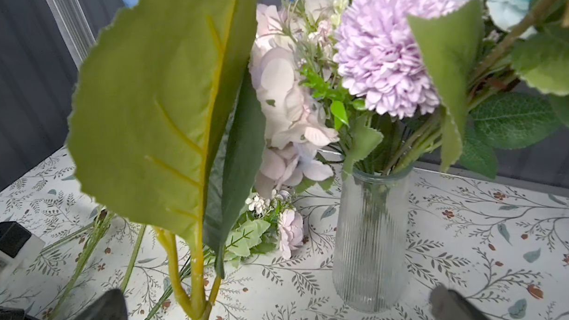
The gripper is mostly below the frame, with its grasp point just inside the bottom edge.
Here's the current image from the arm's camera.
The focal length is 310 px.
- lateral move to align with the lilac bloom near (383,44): Right 42 millimetres.
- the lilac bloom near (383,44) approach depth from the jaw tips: 75 millimetres.
